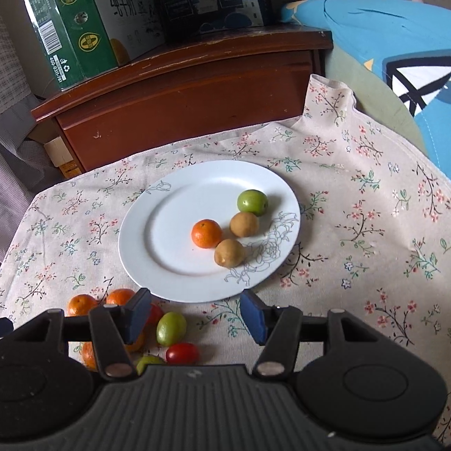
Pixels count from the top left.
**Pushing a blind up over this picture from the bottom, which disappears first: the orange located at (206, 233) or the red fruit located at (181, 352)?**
the red fruit

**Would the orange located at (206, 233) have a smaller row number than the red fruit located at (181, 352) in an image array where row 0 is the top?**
yes

